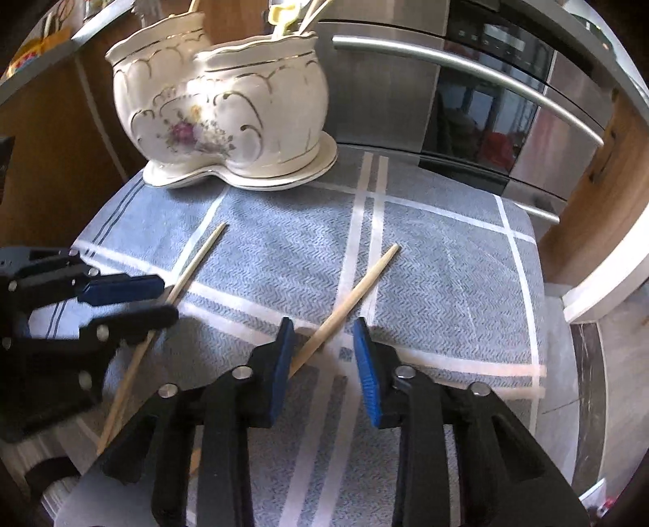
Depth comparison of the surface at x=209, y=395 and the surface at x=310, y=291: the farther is the surface at x=310, y=291.
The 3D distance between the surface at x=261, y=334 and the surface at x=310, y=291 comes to 37 mm.
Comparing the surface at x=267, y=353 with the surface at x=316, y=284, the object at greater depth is the surface at x=316, y=284.
